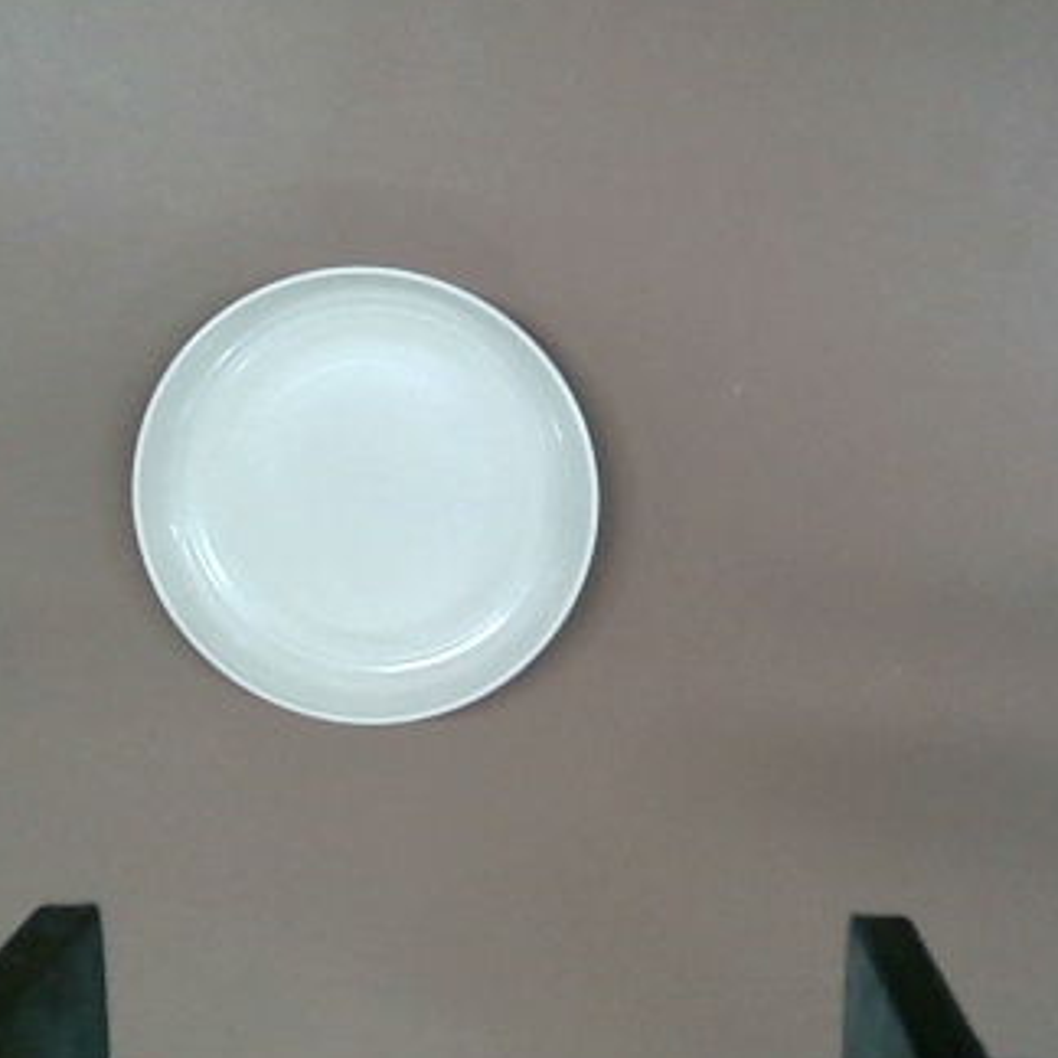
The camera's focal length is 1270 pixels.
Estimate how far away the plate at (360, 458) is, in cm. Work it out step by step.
Physical span ≈ 19.7 cm
Opposite edges: (135, 496), (595, 496)
Apparent span = 595 - 135 = 460 px
Distance from the camera = focal length · physical span / apparent span = 1270 · 19.7 / 460 = 54.4 cm
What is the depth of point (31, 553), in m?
0.569
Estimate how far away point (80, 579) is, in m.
0.571
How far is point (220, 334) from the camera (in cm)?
52.9
